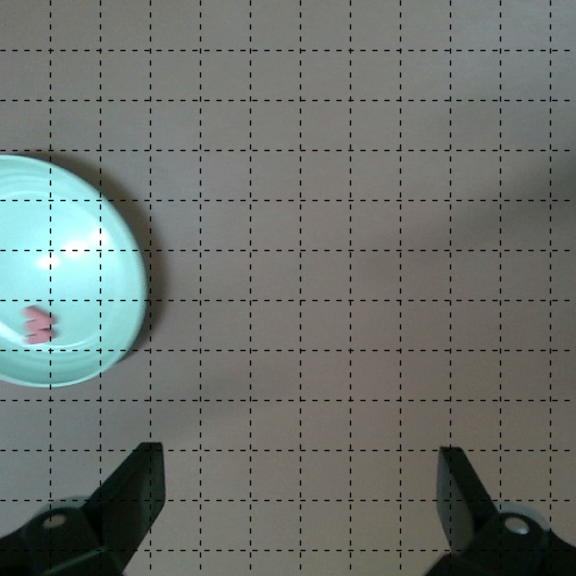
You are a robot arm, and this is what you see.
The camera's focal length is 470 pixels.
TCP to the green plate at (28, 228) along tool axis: 23.8 cm
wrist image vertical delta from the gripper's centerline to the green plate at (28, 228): 9.7 cm up
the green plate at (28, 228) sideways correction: 24.8 cm left
